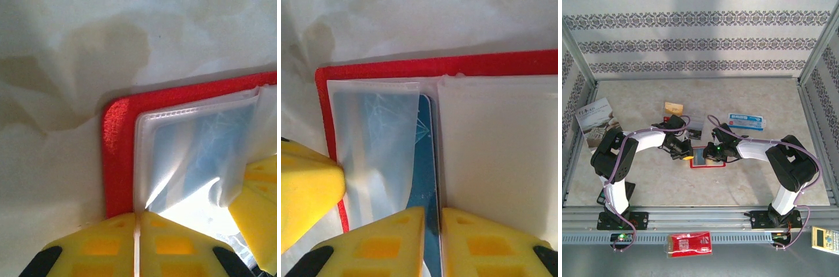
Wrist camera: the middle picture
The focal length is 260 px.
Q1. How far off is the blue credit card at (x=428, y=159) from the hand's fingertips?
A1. 0.024 m

